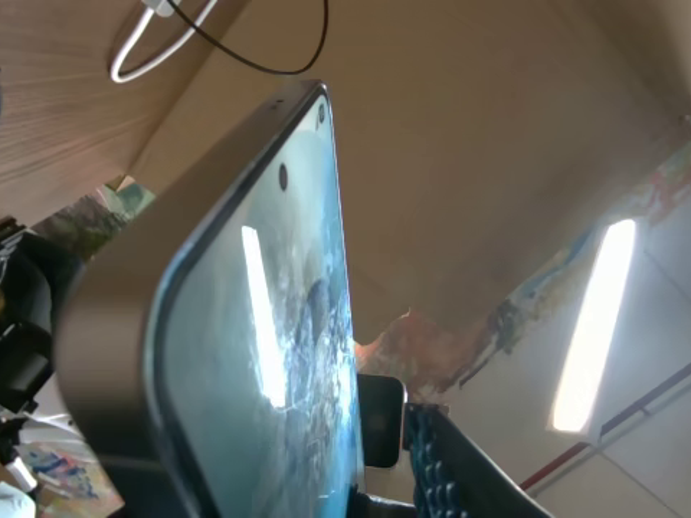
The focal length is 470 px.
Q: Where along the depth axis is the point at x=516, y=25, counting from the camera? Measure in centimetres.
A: about 82.0 centimetres
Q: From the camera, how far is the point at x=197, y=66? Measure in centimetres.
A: about 83.1 centimetres
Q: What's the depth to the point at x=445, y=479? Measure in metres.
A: about 0.070 metres
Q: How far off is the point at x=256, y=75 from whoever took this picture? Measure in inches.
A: about 33.7 inches
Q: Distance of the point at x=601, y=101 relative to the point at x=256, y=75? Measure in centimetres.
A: about 65.1 centimetres
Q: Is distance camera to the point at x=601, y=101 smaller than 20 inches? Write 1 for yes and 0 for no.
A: 0
